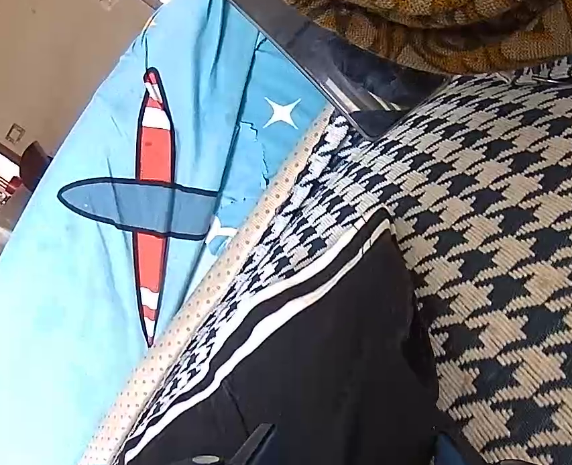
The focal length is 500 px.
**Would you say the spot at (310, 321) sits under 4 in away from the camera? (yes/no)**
no

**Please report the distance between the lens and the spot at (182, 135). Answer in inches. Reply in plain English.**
Looks like 14.5 in.

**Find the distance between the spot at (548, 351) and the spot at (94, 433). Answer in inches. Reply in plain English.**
Approximately 15.7 in.

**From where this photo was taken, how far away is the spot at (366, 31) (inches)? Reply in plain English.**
I'd say 7.2 in.

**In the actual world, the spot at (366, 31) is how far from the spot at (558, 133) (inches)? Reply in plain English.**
Roughly 3.7 in in a straight line.

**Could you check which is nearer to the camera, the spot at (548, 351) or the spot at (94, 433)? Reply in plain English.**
I'd say the spot at (548, 351).

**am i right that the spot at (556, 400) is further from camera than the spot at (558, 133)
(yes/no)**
no

